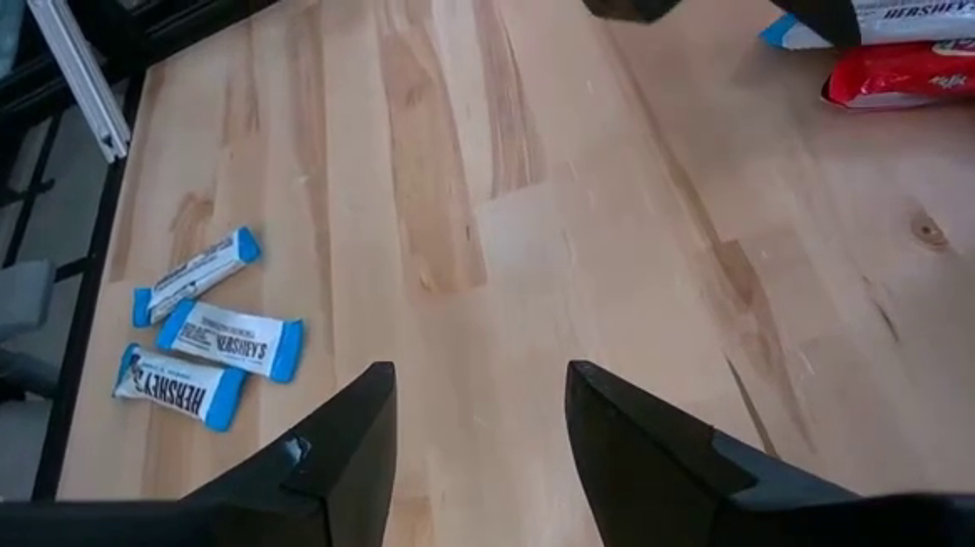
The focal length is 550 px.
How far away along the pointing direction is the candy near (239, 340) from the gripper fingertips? around 170 mm
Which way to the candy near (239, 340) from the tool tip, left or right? left
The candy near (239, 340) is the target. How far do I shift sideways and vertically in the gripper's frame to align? left by 121 mm, down by 70 mm
